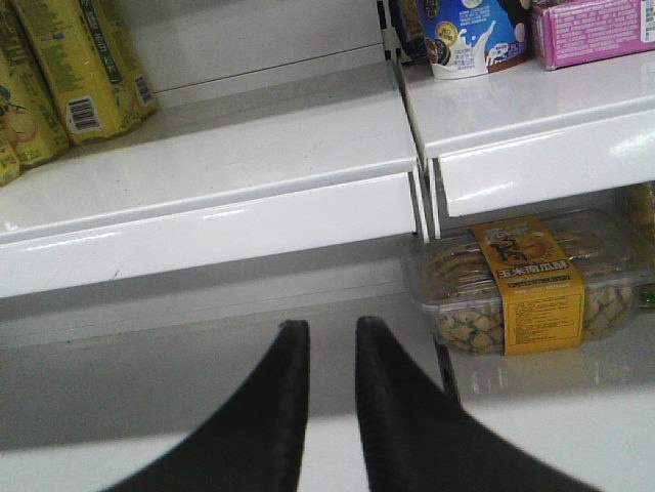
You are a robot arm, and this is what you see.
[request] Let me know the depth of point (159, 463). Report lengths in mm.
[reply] 63 millimeters
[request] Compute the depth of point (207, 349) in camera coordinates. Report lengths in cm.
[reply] 66.2 centimeters
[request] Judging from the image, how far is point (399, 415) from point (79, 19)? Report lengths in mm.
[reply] 474 millimeters
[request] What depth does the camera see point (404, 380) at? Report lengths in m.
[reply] 0.089 meters
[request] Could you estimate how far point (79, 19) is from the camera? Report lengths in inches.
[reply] 17.3 inches
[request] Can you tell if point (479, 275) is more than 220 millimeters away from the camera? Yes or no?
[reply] yes
